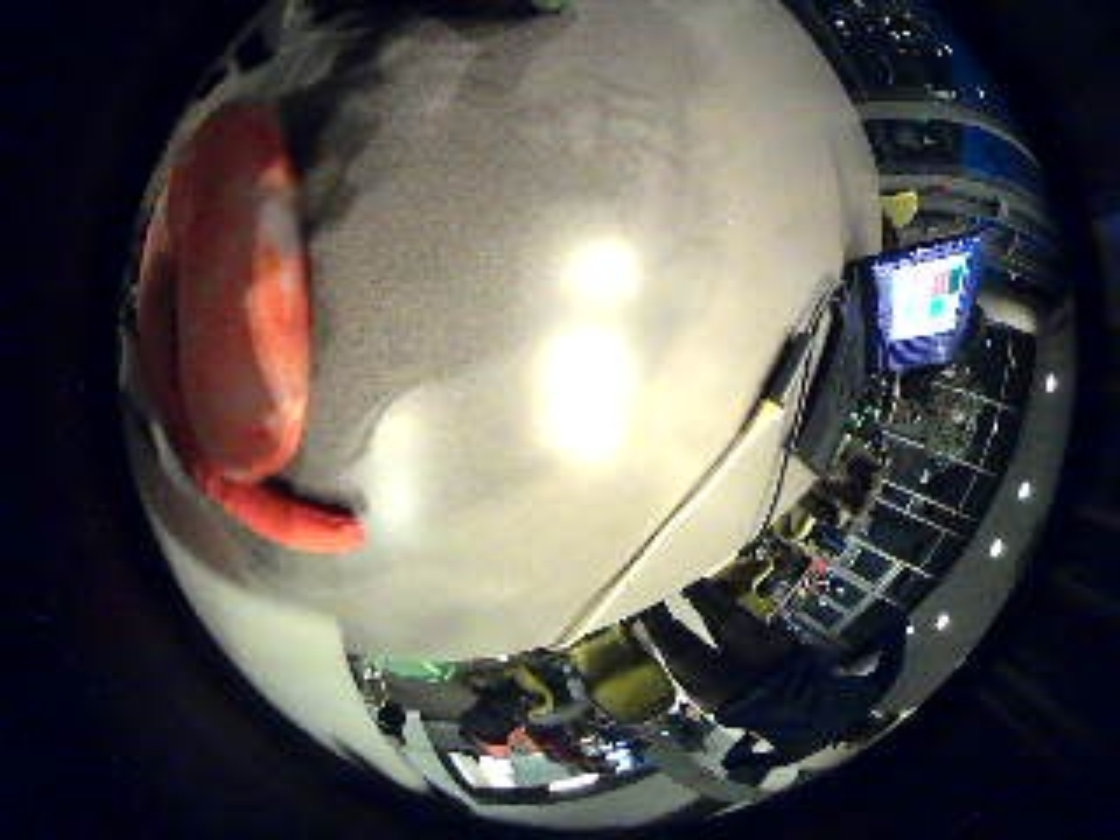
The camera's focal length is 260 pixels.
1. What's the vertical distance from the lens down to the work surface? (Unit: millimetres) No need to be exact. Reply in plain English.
The camera is at 88 millimetres.
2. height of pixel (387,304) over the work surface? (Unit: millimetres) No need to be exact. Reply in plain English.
It's 0 millimetres up.
